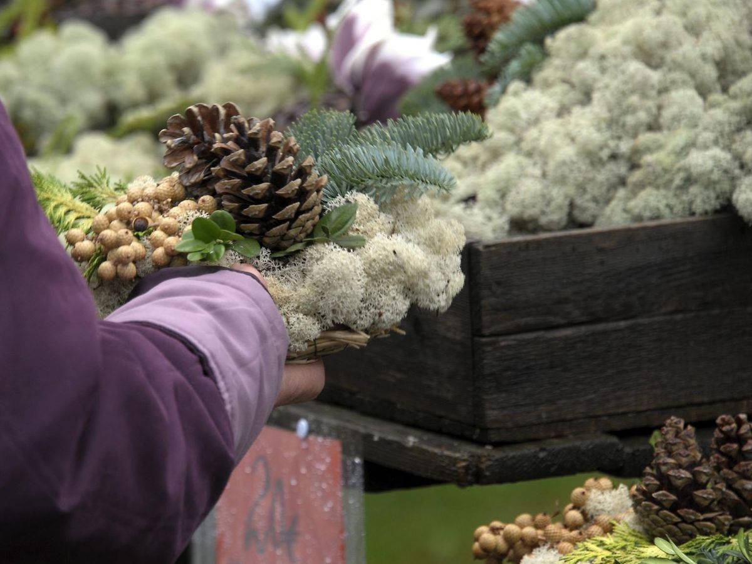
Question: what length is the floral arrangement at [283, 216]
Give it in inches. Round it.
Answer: about 11 in

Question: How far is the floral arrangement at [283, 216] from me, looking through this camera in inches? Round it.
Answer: about 39 in

